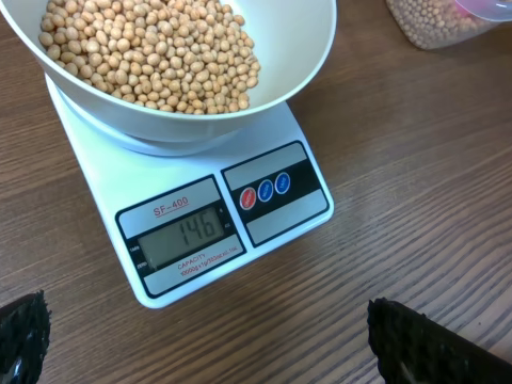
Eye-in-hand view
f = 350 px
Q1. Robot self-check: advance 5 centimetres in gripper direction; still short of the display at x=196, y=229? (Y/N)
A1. Y

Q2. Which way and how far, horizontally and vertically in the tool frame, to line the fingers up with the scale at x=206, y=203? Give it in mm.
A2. 7 millimetres to the left, 32 millimetres down

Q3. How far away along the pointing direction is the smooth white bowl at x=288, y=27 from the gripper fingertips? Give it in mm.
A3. Approximately 166 millimetres

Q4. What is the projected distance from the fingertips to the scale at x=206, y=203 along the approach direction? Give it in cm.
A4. Approximately 12.6 centimetres

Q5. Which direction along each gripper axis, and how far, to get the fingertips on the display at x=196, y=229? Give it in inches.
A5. 0.5 inches to the left, 1.8 inches down, 4.5 inches forward

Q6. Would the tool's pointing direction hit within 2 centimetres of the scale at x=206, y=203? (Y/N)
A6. N

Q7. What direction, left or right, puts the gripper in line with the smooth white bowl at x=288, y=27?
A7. Right

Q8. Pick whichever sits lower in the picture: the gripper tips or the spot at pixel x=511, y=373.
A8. The spot at pixel x=511, y=373

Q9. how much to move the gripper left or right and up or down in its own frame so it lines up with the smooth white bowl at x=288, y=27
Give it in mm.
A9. 44 millimetres to the right, 70 millimetres up

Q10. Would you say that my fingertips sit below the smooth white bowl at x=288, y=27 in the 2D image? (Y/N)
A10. Y

